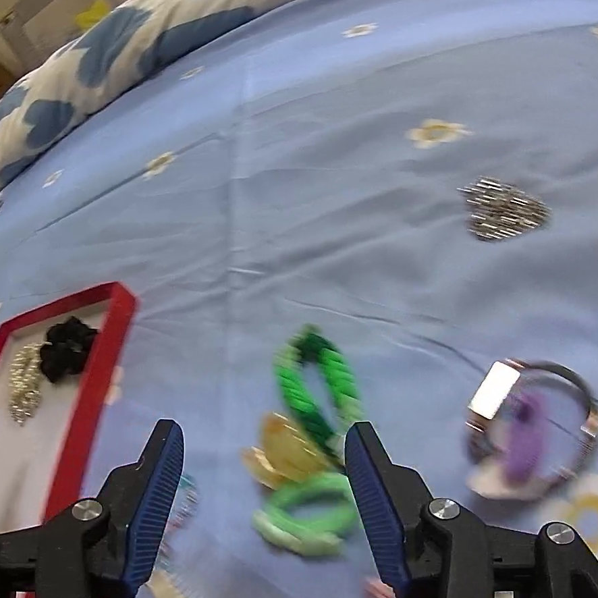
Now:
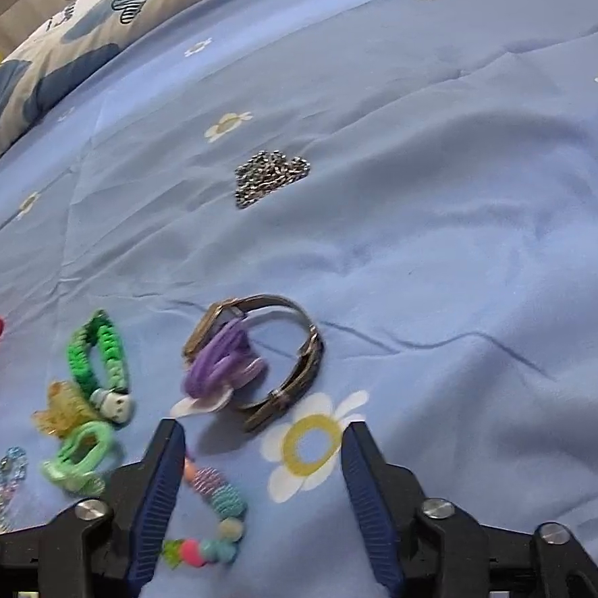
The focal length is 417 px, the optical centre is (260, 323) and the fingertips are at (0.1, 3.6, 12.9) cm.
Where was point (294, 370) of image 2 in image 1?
[580, 449]
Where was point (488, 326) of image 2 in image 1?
out of view
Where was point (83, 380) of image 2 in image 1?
[308, 417]
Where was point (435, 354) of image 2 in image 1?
out of view
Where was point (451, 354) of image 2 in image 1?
out of view
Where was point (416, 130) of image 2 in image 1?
out of view
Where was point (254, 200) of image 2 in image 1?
[497, 236]
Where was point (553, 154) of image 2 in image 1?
out of view
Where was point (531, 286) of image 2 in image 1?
out of view
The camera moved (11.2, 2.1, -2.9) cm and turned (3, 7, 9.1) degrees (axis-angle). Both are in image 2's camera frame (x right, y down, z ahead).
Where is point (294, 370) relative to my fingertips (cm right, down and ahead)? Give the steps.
In image 1: (580, 449)
Lens distortion: too large to triangulate
Estimated depth ≈ 17.3 cm
Right of the camera = (x - centre x) * depth / focal length = (294 - 260) * 17.3 / 417 = 1.4 cm
Down from the camera = (y - centre y) * depth / focal length = (370 - 323) * 17.3 / 417 = 1.9 cm
Offset = (right, down, depth) - fingertips = (1.4, 1.9, 17.3) - (0.1, 3.6, 12.9) = (1.3, -1.7, 4.4) cm
Between the fingers? no
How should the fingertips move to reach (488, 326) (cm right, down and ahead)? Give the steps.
In image 1: out of view, so can't triangulate
Estimated depth ≈ 13.4 cm
Right of the camera ≈ 8.2 cm
Down from the camera ≈ 0.1 cm
Offset = (right, down, depth) - fingertips = (8.2, 0.1, 13.4) - (0.1, 3.6, 12.9) = (8.1, -3.5, 0.5) cm
Between the fingers? no
